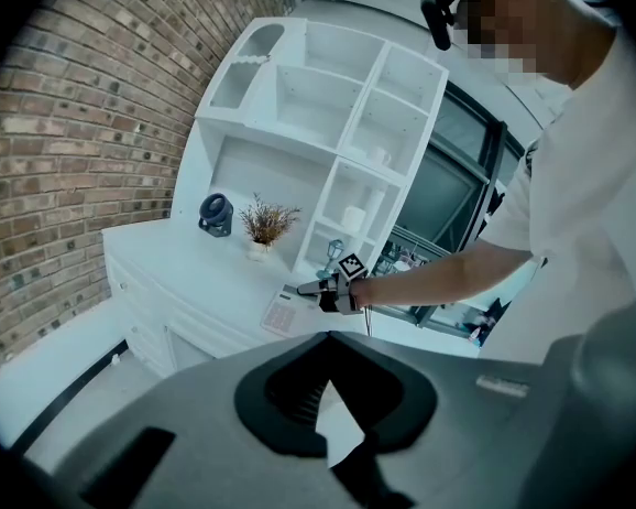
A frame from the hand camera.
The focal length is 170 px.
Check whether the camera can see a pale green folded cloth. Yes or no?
no

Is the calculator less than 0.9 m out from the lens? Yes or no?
yes

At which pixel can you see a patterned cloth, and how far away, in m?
I can't find the patterned cloth in this picture.

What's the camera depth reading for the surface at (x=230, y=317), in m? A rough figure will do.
0.36 m

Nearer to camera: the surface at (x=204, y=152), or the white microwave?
I'd need a view that shows the white microwave, and this one doesn't.

